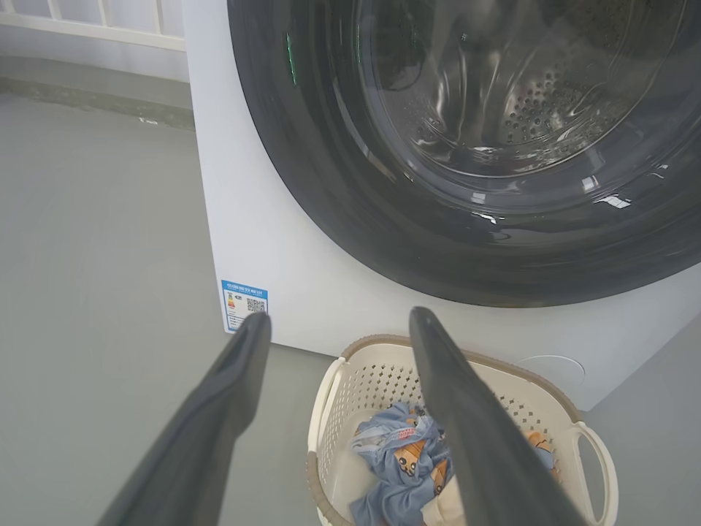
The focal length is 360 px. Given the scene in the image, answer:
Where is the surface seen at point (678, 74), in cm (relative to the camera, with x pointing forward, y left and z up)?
(27.4, -26.3, 15.1)

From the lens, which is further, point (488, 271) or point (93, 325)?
point (93, 325)

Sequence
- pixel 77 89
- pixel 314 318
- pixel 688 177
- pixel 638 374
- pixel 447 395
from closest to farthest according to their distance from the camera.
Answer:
pixel 447 395, pixel 688 177, pixel 314 318, pixel 638 374, pixel 77 89

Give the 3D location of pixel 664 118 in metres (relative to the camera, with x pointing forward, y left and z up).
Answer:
(0.295, -0.267, 0.123)

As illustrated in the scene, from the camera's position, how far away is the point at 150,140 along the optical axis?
970 millimetres

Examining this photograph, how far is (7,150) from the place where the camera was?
856 mm

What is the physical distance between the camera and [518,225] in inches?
14.21

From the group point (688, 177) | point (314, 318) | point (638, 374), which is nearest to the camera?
point (688, 177)

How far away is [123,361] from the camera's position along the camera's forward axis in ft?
1.697

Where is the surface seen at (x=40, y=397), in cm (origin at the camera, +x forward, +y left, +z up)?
(46.5, 41.1, -17.8)

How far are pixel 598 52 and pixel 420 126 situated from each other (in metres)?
0.158

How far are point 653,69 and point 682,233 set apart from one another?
0.140 meters

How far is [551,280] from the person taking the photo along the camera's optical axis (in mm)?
357

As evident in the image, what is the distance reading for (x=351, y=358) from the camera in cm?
42.9

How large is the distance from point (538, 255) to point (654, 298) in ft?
0.524

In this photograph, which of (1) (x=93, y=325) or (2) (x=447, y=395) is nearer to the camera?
(2) (x=447, y=395)

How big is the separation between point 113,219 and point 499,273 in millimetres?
739

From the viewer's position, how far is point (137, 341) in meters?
0.543

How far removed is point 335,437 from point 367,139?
1.077 feet

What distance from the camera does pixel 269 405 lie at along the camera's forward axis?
498 millimetres

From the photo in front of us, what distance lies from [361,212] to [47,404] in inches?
18.95

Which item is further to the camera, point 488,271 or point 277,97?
point 488,271

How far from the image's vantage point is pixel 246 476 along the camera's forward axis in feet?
1.417
